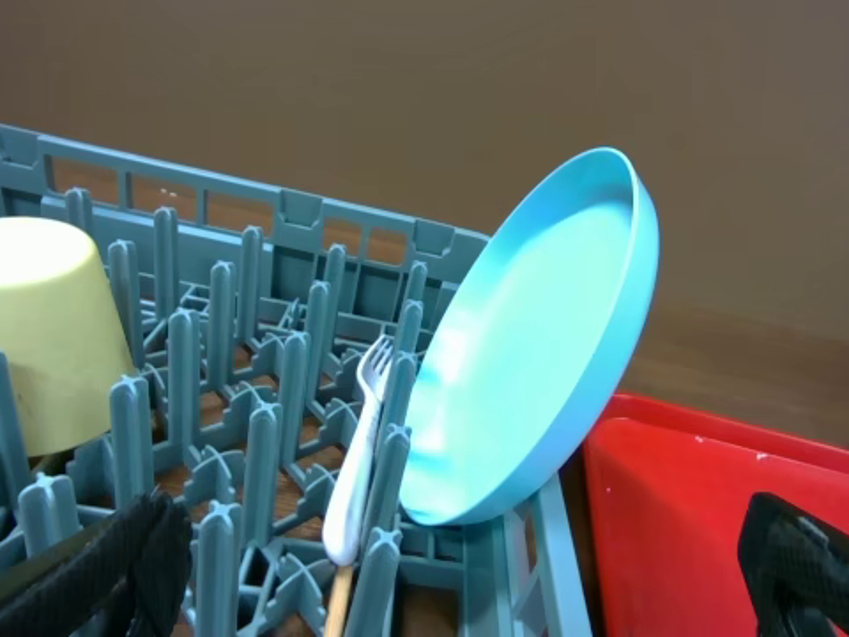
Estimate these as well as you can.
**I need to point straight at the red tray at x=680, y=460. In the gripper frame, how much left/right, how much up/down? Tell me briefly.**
Go 5.9 in to the right and 7.6 in down.

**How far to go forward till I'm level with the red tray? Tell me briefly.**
9.7 in forward.

